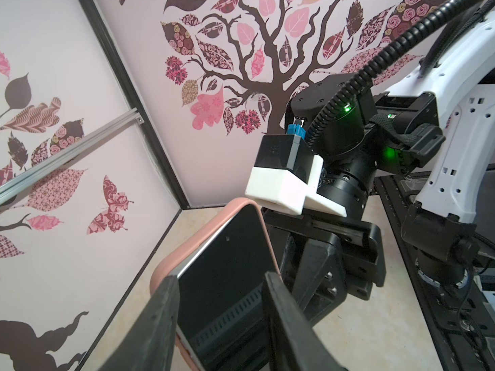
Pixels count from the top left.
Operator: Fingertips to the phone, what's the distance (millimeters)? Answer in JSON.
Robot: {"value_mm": 29}
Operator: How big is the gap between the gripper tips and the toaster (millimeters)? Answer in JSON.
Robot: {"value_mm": null}
